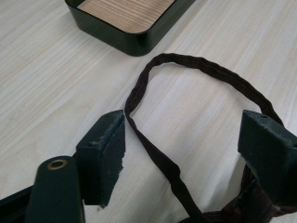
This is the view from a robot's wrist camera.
The distance of the strap at (154, 148) from the tray at (126, 37) is about 10.2 cm.
The camera is separated from the strap at (154, 148) by 15.5 cm.
For the knot at (246, 209) versus the tray at (126, 37), the deeper object is the tray.
The distance from the camera to the spot at pixel (209, 95) comes out to 18.1 cm.
